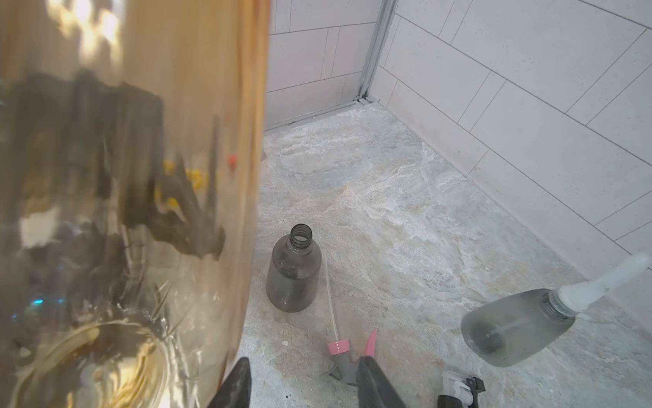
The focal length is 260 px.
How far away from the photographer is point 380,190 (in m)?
0.609

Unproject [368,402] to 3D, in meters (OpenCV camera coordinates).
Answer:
(0.013, 0.055, 0.076)

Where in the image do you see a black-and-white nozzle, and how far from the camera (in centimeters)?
(461,400), 38.0 centimeters

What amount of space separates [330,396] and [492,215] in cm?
51.9

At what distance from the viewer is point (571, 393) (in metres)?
0.422

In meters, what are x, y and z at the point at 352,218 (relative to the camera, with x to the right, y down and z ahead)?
(0.051, 0.031, 0.546)

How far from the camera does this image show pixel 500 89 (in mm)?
596

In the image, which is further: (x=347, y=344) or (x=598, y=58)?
(x=598, y=58)

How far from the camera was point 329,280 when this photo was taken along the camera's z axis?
0.454 meters

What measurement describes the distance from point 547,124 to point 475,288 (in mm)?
326

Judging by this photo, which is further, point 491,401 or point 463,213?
point 463,213

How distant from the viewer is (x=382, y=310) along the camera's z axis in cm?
44.1

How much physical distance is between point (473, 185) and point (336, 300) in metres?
0.467

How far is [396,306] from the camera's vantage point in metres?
0.449

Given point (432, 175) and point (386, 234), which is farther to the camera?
point (432, 175)

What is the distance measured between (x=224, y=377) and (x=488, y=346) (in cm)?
41.4

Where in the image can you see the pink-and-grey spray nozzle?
(340, 355)

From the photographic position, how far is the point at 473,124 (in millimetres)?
659

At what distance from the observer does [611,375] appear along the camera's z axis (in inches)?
17.82
